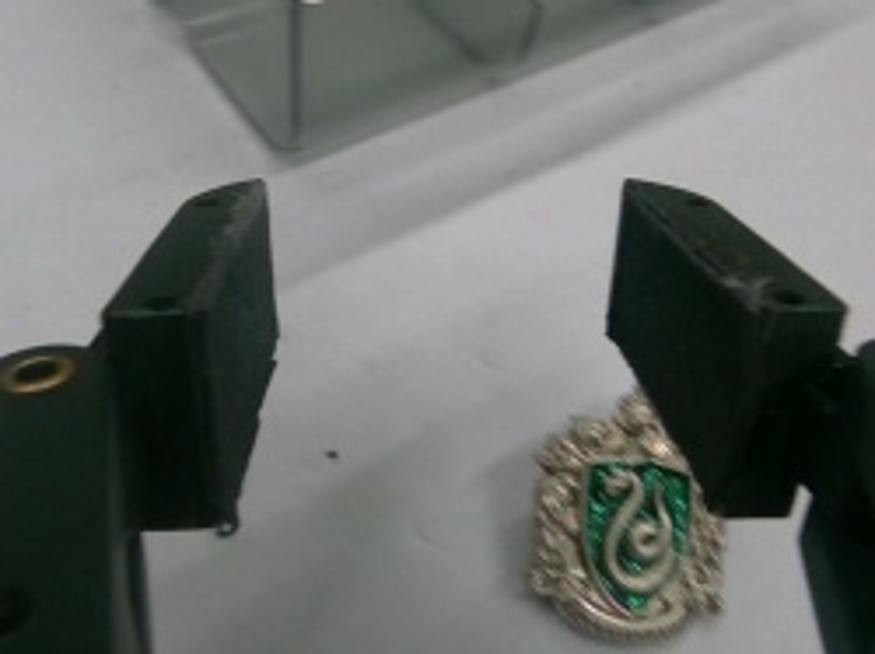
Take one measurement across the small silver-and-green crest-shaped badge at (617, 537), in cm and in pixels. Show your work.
True size ≈ 3.5 cm
Edge pixels: (564, 431), (664, 631)
Apparent size = sqrt((664 - 564)^2 + (631 - 431)^2) = 224 px
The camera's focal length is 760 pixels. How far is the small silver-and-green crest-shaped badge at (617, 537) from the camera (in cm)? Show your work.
Depth = focal length * true size / apparent size = 760 * 3.5 / 224 = 11.9 cm
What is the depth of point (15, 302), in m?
0.140
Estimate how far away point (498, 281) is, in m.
0.158
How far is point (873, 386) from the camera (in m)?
0.068
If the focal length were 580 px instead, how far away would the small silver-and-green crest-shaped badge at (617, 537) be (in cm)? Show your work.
Depth = focal length * true size / apparent size = 580 * 3.5 / 224 = 9.1 cm
